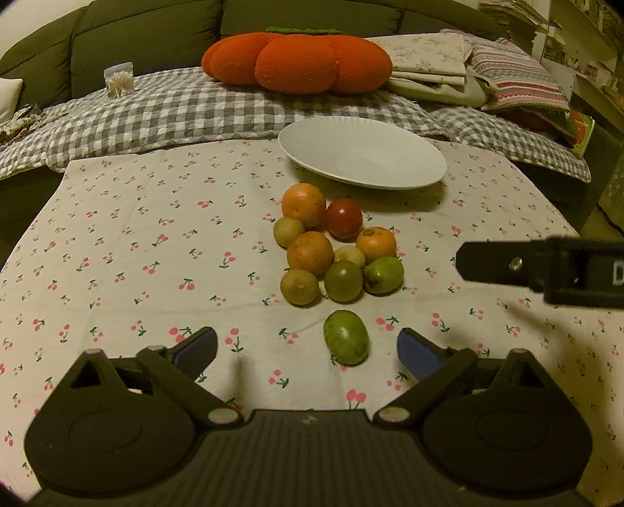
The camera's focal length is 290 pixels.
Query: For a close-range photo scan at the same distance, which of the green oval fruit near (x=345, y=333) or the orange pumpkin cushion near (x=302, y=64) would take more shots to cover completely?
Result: The orange pumpkin cushion
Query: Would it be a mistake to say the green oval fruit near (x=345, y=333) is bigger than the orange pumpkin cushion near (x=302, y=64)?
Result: Yes
